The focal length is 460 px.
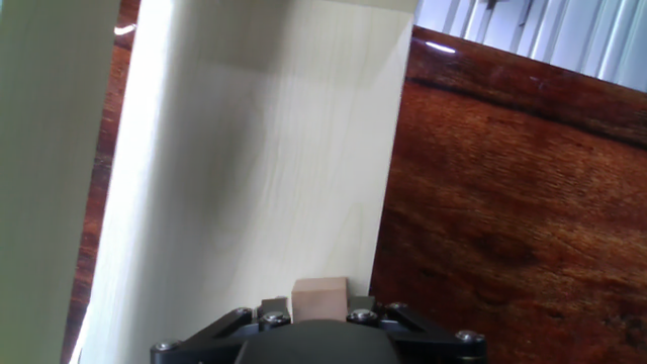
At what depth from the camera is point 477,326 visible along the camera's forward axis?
1.713 feet

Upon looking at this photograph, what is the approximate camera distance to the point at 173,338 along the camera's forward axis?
0.279 meters

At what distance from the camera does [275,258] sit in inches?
10.88

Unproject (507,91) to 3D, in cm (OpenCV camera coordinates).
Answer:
(20.8, -9.9, 52.6)

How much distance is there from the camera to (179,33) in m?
0.283

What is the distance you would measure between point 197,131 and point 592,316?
48.3 centimetres

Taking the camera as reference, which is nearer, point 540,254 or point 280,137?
point 280,137

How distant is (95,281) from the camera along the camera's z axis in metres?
0.284

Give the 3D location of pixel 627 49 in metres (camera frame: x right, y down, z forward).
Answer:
(0.343, -0.147, 0.522)

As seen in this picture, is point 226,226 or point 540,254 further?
point 540,254

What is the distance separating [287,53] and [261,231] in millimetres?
110

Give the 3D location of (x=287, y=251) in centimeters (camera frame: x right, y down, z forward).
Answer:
(-2.4, 4.4, 27.6)

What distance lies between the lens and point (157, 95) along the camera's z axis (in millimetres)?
283

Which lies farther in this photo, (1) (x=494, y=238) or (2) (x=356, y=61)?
(1) (x=494, y=238)

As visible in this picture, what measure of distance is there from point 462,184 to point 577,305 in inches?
7.33

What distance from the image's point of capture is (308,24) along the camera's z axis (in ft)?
0.913

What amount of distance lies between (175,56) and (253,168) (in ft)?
0.278

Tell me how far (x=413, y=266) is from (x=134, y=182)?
34.3cm

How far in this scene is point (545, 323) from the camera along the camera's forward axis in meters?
0.518

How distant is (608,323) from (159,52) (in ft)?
1.760

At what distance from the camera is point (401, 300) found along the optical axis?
527 mm
